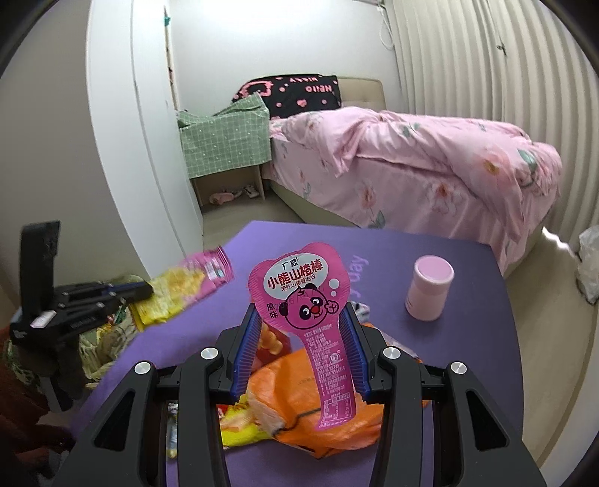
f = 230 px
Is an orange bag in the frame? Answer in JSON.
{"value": true}
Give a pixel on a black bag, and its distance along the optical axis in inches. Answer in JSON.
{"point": null, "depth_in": null}
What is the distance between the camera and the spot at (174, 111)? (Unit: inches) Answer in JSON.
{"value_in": 50.8}
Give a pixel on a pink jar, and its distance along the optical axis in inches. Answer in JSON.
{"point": [429, 287], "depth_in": 9.1}
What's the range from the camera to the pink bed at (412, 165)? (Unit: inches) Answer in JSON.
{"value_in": 20.7}
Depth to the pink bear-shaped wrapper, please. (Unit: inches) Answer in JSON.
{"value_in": 4.3}
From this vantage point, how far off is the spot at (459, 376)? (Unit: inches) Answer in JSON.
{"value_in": 2.2}
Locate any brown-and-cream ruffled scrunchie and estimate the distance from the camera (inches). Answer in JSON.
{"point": null, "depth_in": null}
